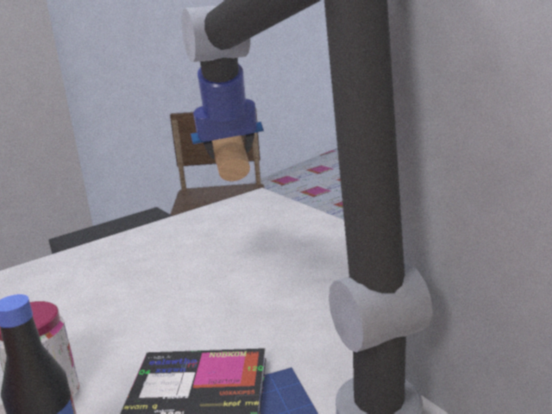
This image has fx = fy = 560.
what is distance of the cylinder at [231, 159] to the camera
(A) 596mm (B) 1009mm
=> B
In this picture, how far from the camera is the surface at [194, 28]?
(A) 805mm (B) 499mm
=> A
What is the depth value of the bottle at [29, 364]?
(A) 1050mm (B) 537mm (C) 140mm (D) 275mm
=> B
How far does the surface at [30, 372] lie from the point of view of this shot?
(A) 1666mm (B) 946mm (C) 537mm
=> C
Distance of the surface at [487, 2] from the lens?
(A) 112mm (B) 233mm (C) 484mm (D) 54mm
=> C
